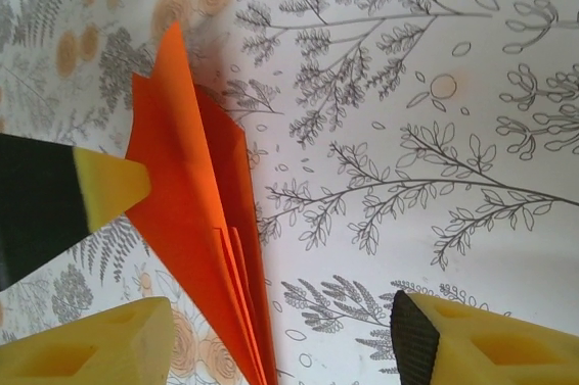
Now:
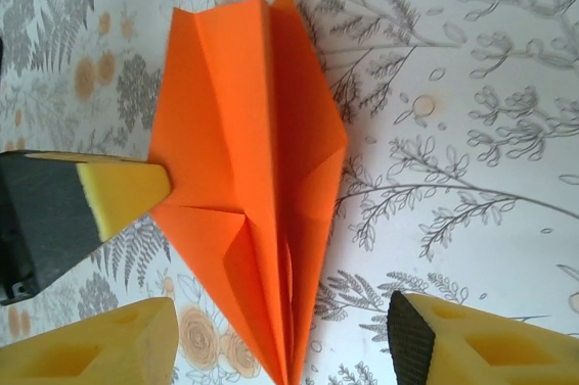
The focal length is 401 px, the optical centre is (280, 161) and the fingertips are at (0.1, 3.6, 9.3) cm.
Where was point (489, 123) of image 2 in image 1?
[524, 107]
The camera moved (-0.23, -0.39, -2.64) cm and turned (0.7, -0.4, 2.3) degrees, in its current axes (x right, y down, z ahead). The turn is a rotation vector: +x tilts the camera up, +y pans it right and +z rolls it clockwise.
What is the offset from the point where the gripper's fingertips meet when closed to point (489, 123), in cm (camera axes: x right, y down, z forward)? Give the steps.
In image 1: (524, 107)
Lens distortion: small
With the camera's turn undone = (524, 107) rotated by (-0.7, 0.4, -2.3) degrees = (525, 102)
Parallax in x = 525 − 489 = 36 px
Pixels from centre = 525 − 280 = 245 px
Depth = (focal length × move right − pixels from centre × move ahead) ÷ parallax = (401 × (-0.23) − 245 × (-2.64)) ÷ 36 = (-92.23 − (-646.8)) ÷ 36 = 554.57 ÷ 36 = 15.4 cm
Right of the camera = (x − centre x) × depth ÷ focal length = (489 − 280) × 15.4 ÷ 401 = 8.0 cm
Down from the camera = (y − centre y) × depth ÷ focal length = (123 − 161) × 15.4 ÷ 401 = -1.5 cm
From the fingertips = (right, down, depth) − fingertips = (8.0, -1.5, 15.4) − (0.1, 3.6, 9.3) = (7.9, -5.1, 6.1) cm
Between the fingers? no
